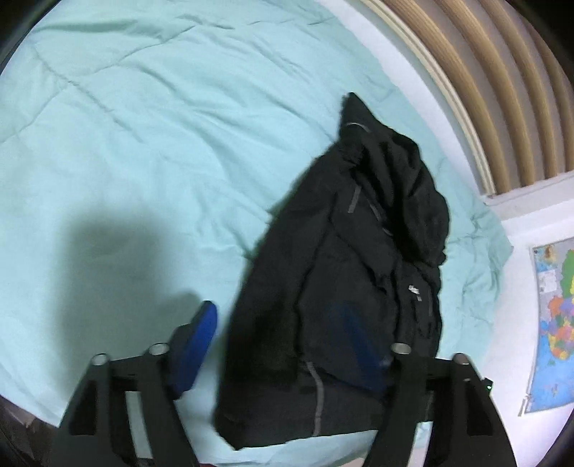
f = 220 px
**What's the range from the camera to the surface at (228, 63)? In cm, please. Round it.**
Approximately 20cm

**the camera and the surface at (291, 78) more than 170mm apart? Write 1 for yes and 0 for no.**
1

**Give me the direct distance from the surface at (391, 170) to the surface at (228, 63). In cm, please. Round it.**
Approximately 30cm

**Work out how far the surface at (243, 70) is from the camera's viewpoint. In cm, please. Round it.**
Approximately 22cm

